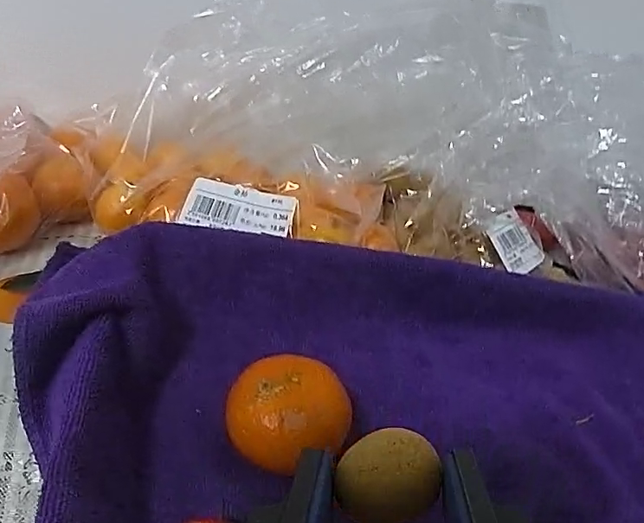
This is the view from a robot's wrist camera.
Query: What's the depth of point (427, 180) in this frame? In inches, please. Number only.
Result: 12
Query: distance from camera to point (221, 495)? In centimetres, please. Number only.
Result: 16
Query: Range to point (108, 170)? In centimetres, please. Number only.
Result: 27
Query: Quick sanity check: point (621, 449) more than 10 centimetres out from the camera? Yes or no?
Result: yes
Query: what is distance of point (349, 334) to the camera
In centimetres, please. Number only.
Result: 24
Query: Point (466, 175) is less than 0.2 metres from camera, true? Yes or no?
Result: no
